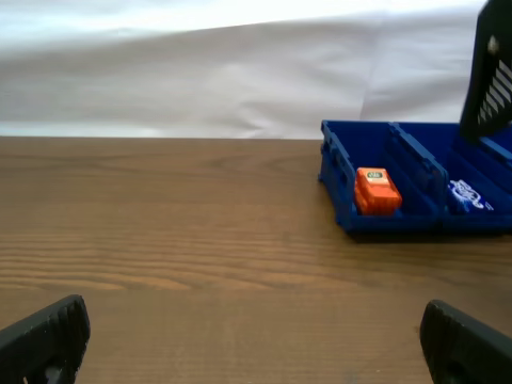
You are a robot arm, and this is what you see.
Input: In this wrist-cam shot, is the blue packet @ (466, 203) on the left or the right side of the fingers?
a. left
b. right
Output: b
Input: Robot, how far forward along the approach axis is the blue packet @ (466, 203) from your fingertips?
a. 11 inches
b. 6 inches
Output: a
